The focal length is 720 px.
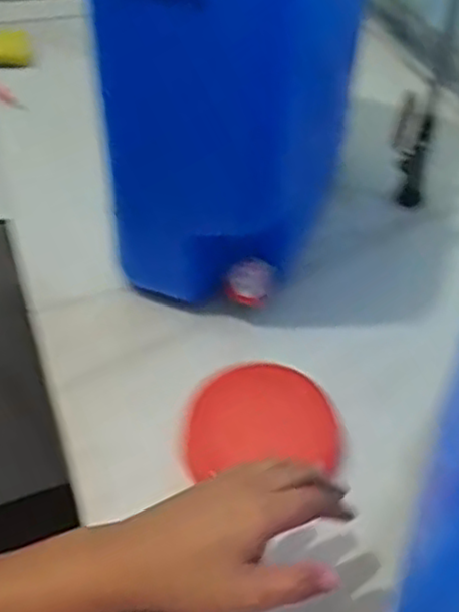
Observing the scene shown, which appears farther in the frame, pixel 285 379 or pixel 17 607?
pixel 285 379

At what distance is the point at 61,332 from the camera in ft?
2.153

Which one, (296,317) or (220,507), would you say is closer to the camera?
(220,507)

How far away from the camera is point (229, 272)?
65.0 cm

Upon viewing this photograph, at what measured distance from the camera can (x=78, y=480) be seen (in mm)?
563

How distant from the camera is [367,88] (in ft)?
3.341

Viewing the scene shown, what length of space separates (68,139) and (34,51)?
0.209 m

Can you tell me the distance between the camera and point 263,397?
0.603 m

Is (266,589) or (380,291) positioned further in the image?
(380,291)

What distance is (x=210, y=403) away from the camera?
0.600 metres

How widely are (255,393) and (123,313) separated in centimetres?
15.3

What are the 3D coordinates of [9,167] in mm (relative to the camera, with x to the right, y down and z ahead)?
(-253, -160, 839)

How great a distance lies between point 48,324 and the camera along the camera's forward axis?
2.168 feet

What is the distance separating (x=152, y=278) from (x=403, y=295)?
9.41 inches

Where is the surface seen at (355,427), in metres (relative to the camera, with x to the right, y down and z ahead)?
(0.108, 0.104, 0.628)

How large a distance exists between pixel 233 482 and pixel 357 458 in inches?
8.36

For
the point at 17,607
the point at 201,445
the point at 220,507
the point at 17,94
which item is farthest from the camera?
the point at 17,94

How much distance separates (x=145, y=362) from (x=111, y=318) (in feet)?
0.182

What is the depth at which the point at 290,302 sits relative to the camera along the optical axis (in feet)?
2.258

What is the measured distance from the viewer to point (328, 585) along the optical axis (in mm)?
411

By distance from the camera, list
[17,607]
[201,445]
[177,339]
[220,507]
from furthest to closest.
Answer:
[177,339], [201,445], [220,507], [17,607]

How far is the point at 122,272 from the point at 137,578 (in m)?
0.344

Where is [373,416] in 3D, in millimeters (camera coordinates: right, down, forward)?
(124, 95, 628)
